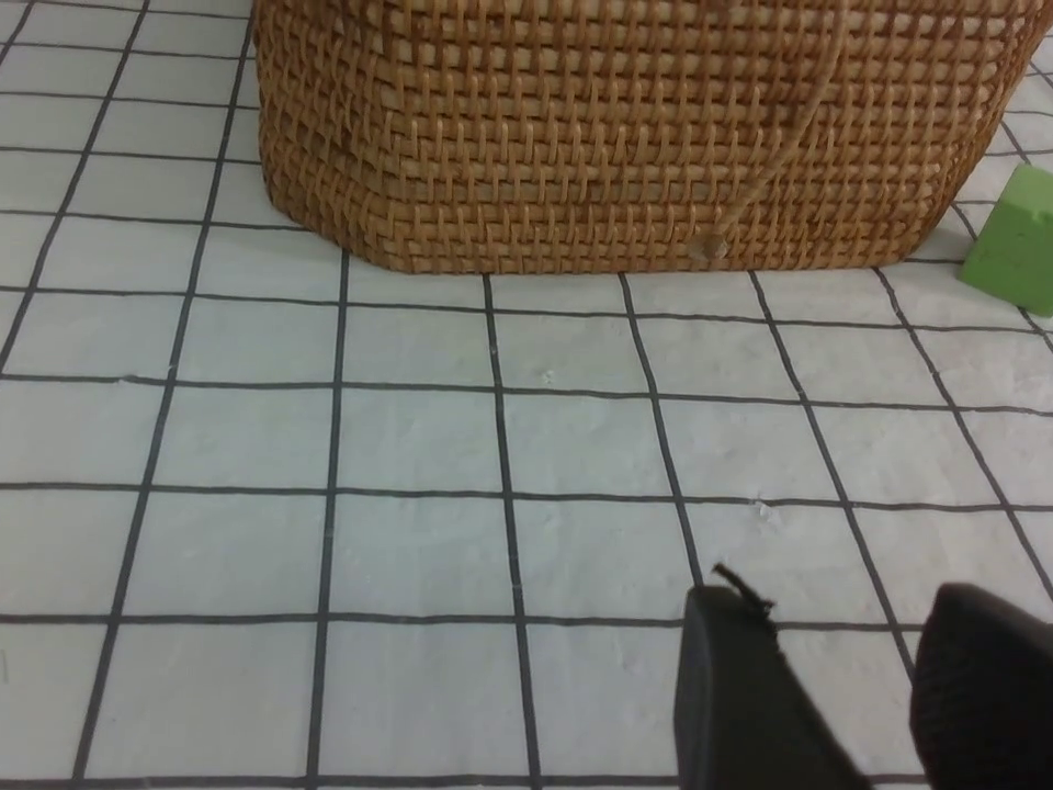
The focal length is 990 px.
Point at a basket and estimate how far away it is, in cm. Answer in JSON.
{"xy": [624, 132], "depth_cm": 31.2}
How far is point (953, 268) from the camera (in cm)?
37.1
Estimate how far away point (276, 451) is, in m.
0.277
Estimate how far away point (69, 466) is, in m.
0.267
